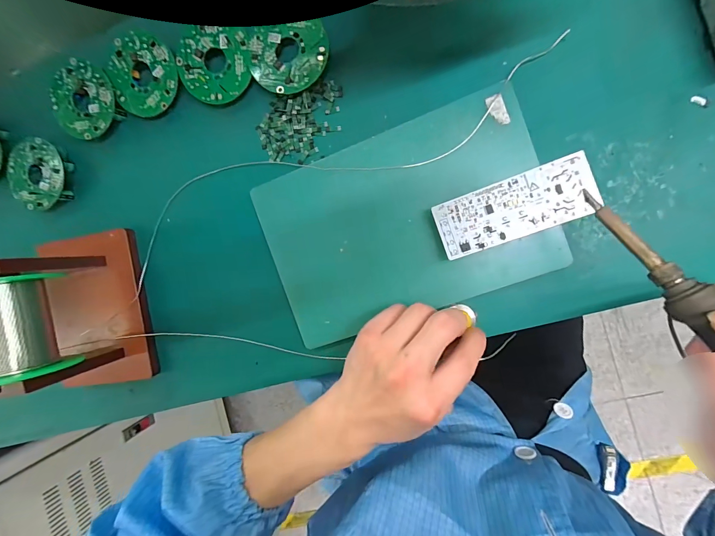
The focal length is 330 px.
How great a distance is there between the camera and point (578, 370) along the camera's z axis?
42.2 cm

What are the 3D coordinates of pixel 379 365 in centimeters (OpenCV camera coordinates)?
(1.5, 6.4, 21.3)

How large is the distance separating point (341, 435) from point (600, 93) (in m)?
0.310

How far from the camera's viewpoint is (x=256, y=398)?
1.129 m

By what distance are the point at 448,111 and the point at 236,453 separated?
0.311m

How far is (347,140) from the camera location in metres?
0.269

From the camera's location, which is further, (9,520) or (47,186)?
(9,520)

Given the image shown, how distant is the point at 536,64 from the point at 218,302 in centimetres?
33.4

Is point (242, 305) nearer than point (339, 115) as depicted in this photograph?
No

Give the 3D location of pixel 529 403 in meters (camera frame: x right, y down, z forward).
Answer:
(0.207, 0.163, 0.395)

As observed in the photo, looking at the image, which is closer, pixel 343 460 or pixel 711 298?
pixel 711 298

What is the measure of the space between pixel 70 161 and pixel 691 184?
0.512m

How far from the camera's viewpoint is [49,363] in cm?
24.9

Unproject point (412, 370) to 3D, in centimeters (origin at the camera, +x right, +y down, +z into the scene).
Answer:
(3.4, 6.4, 20.3)

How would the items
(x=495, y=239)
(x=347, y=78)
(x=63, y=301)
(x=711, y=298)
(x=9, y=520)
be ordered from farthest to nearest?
1. (x=9, y=520)
2. (x=63, y=301)
3. (x=347, y=78)
4. (x=495, y=239)
5. (x=711, y=298)

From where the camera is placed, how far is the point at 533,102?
0.240 metres

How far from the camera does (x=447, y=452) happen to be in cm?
31.5

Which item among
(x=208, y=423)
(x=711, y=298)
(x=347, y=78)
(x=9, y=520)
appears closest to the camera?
(x=711, y=298)

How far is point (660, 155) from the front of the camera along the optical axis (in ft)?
0.762

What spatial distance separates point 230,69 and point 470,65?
191 millimetres

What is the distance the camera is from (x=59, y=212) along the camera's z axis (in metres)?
0.326

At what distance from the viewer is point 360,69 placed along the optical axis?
26.1 centimetres

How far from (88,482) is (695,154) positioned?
0.952 metres
